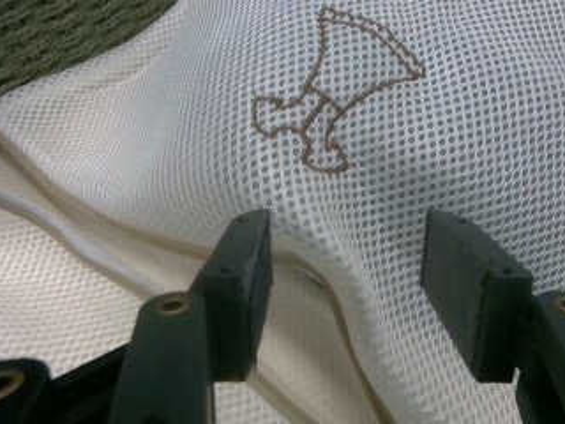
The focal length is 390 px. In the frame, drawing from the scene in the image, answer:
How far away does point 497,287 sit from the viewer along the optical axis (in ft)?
0.23

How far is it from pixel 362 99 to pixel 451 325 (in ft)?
0.27

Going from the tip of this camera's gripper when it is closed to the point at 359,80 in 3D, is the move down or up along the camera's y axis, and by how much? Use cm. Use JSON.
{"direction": "up", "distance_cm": 5.5}

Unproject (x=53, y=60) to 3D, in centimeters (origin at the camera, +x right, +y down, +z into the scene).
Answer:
(-14.2, -9.4, 25.0)

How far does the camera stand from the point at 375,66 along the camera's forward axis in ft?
0.47

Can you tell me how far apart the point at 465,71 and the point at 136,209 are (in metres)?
0.15

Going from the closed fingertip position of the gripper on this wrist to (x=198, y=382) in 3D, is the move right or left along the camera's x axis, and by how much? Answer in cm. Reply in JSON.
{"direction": "left", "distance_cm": 2.9}

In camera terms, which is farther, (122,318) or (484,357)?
(122,318)

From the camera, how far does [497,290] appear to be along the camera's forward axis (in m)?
0.07

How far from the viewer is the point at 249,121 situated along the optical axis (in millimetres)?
142

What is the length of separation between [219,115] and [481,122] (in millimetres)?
95

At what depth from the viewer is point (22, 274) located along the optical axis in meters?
0.20

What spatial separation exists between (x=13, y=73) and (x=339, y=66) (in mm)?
209

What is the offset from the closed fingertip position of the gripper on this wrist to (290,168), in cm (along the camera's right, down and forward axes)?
(-1.5, -2.0, 1.2)

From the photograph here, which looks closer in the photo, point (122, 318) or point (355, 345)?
point (355, 345)

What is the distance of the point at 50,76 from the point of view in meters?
0.25

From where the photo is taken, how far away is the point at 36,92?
24.5cm

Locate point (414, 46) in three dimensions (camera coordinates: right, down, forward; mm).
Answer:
(50, -63, 142)

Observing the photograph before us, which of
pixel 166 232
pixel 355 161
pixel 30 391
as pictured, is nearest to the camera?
pixel 30 391

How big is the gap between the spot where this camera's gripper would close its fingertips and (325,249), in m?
0.01

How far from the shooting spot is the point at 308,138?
126 mm

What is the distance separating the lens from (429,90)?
0.413ft

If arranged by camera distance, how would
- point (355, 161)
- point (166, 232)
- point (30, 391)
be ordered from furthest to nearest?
point (166, 232) → point (355, 161) → point (30, 391)

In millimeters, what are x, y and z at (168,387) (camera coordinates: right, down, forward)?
(-16, 24, 54)

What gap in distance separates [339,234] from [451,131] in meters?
0.05

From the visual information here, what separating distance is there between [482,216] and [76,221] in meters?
0.19
